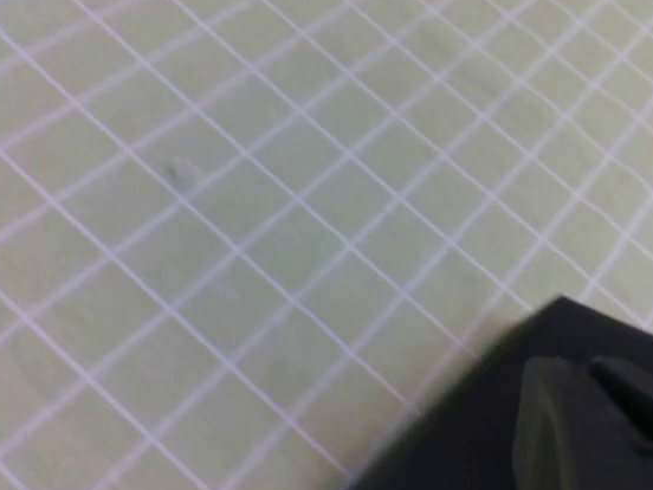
In camera coordinates, pixel x=534, y=130 has a depth of 19.6 in.
Between pixel x=271, y=32 and pixel x=196, y=354, the more distant from the lens is pixel x=271, y=32.
Pixel x=606, y=292 lies at roughly 17.6 in from the camera.
distance from pixel x=534, y=130 to pixel x=271, y=32 is roughly 7.5 in
The direct distance between pixel x=209, y=447 and pixel x=606, y=292 works out to 10.4 in.
Straight-line distance, pixel x=195, y=65 to pixel x=196, y=354: 7.7 in.
